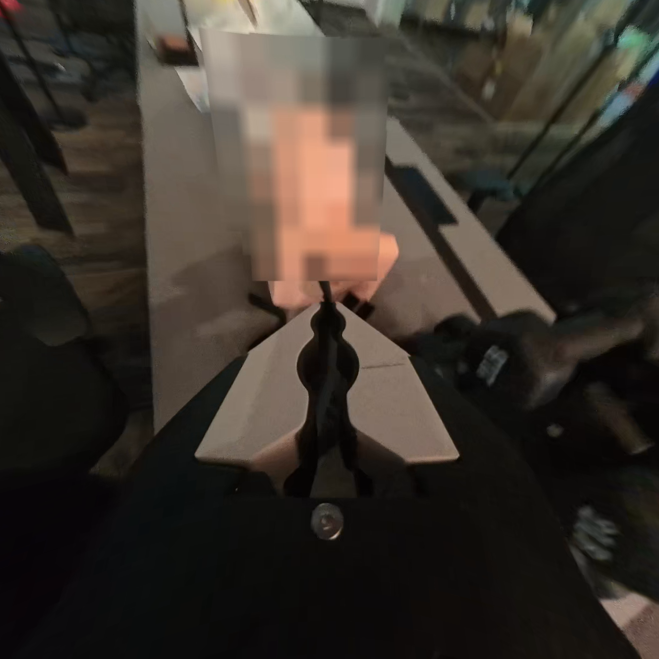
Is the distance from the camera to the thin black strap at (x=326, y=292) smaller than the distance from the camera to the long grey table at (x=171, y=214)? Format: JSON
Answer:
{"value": true}
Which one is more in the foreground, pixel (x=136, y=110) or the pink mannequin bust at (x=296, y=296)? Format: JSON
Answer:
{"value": "pink mannequin bust at (x=296, y=296)"}
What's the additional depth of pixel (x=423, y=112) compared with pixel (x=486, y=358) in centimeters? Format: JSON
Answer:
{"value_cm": 254.9}
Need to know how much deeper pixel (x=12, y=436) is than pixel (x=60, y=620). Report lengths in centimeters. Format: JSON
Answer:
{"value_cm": 43.0}
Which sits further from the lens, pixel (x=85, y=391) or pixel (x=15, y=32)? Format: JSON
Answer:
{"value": "pixel (x=15, y=32)"}
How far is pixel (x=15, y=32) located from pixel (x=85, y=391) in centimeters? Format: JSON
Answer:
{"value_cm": 208.1}
